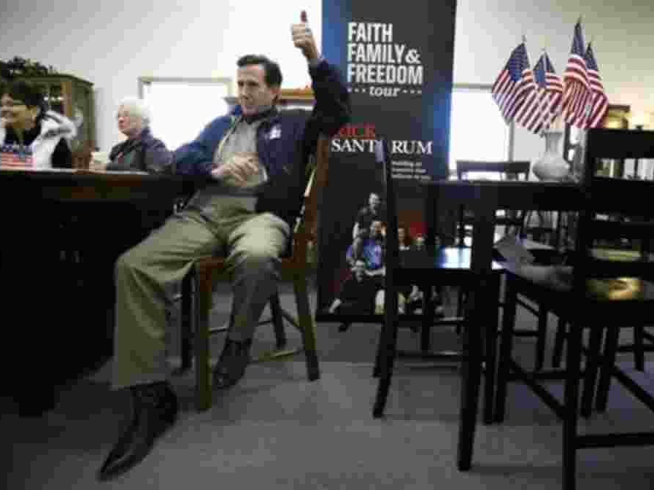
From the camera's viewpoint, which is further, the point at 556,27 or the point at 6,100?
the point at 556,27

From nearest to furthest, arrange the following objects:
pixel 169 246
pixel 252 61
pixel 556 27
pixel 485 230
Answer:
pixel 485 230 < pixel 169 246 < pixel 252 61 < pixel 556 27

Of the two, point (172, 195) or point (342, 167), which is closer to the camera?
point (172, 195)

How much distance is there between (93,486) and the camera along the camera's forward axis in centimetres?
123

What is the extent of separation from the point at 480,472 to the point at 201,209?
1.33 m

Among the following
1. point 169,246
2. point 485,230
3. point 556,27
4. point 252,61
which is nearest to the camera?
point 485,230

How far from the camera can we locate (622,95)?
17.2ft

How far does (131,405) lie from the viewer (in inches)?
65.1

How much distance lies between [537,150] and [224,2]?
3808 mm

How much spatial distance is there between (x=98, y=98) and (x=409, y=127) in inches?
165

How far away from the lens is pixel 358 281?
2.53 metres

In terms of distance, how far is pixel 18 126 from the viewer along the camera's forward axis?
2.33 metres

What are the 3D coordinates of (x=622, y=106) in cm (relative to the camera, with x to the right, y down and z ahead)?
(329, -154, 517)

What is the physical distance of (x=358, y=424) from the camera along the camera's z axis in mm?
1559

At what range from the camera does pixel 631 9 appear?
5111 mm

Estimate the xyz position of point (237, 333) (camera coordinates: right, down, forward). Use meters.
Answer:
(-0.31, 0.31, 1.65)

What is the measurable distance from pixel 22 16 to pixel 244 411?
557 cm

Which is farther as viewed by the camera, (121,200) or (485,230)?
(121,200)

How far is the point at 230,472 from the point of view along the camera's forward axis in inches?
51.0

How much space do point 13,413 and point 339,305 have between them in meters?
1.47

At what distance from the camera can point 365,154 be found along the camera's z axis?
2472 millimetres

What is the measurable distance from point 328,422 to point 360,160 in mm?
1378

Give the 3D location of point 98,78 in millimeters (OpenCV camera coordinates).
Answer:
(-2512, -1833, 5272)
